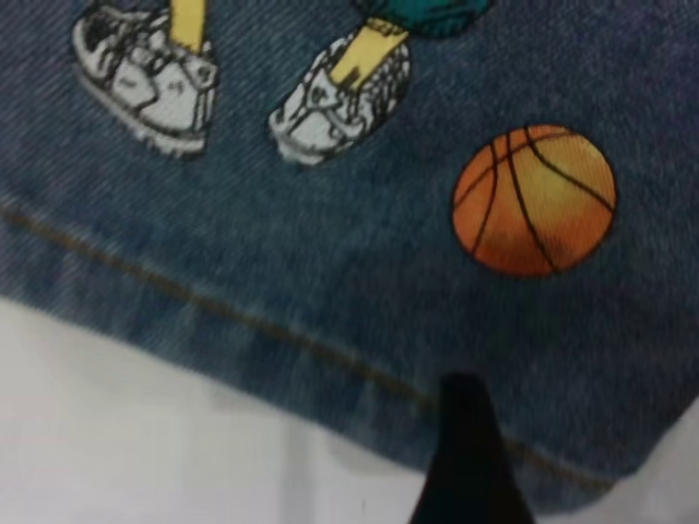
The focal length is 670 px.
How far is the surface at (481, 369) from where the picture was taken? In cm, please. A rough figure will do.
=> 13 cm
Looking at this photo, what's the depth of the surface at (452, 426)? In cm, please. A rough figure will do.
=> 10 cm
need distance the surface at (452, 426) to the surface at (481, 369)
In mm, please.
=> 28 mm
